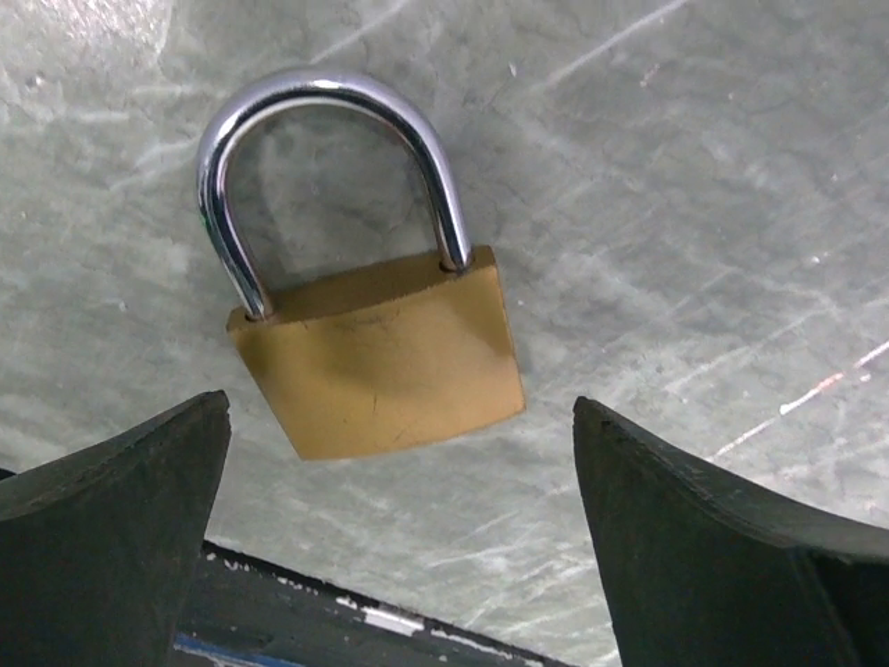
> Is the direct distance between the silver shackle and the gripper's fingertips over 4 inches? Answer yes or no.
No.
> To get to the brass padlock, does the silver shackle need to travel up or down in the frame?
Down.
